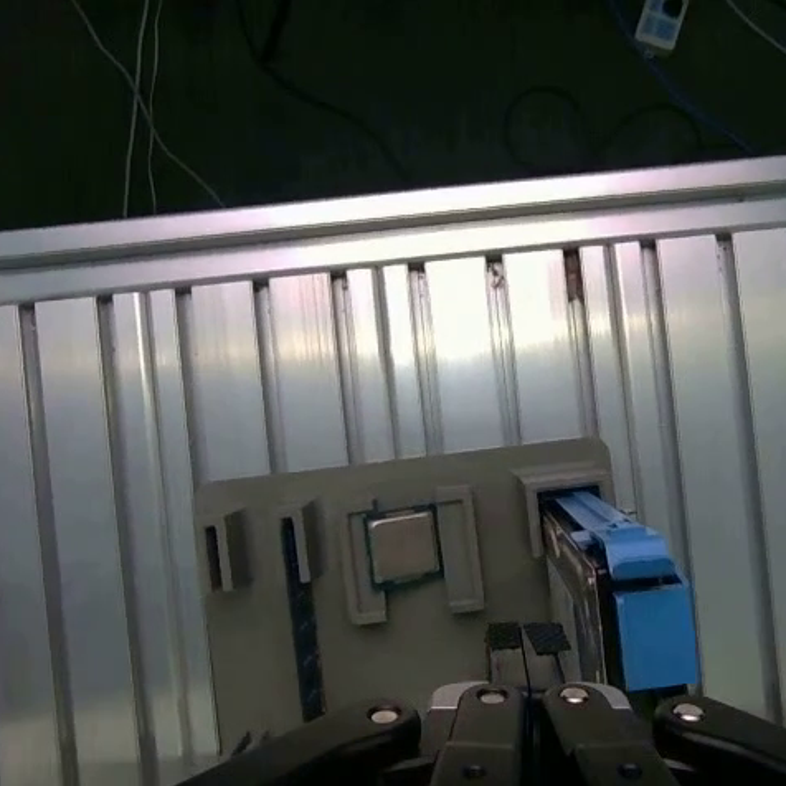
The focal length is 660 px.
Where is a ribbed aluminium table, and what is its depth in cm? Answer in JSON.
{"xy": [781, 410], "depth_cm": 33.9}
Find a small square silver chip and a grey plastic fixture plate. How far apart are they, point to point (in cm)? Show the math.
Small square silver chip: at (397, 549), depth ≈ 31.4 cm
Grey plastic fixture plate: at (253, 658), depth ≈ 32.2 cm
Gap across the image ≈ 9.1 cm
Depth gap = 32.2 - 31.4 = 0.8 cm
Distance = sqrt(gap across the image^2 + depth gap^2) = sqrt(9.1^2 + 0.8^2) = 9.1 cm
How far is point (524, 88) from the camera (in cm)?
117.3
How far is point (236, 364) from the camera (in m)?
0.33
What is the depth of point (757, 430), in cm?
33.8
